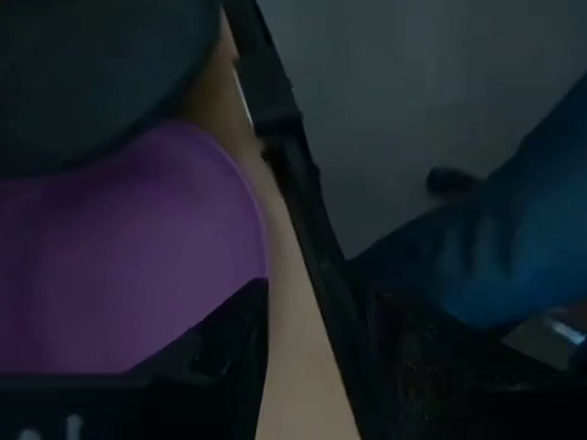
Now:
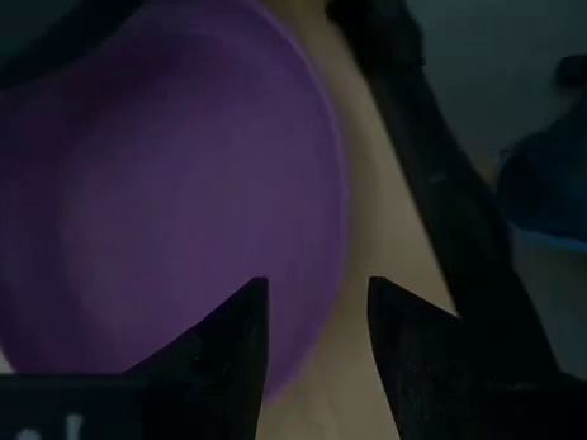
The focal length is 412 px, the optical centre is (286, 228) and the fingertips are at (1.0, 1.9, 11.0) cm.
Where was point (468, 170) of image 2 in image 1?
[344, 262]
